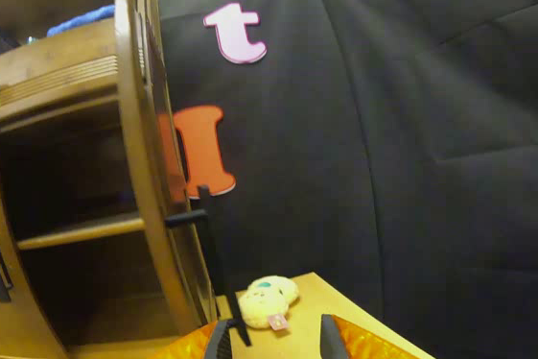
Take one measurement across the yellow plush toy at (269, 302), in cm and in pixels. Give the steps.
Physical size ≈ 14.7 cm
Edge pixels: (236, 299), (294, 305)
Size in pixels = √((294 − 236)² + (305 − 299)²) = 58 px
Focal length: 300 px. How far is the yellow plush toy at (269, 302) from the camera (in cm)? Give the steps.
Distance = focal length × physical size / size in pixels = 300 × 14.7 / 58 = 76.0 cm
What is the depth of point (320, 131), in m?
1.038
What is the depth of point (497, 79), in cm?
54.2
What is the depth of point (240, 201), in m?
1.013
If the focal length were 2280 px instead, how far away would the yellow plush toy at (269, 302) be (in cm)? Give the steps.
Distance = focal length × physical size / size in pixels = 2280 × 14.7 / 58 = 577.9 cm
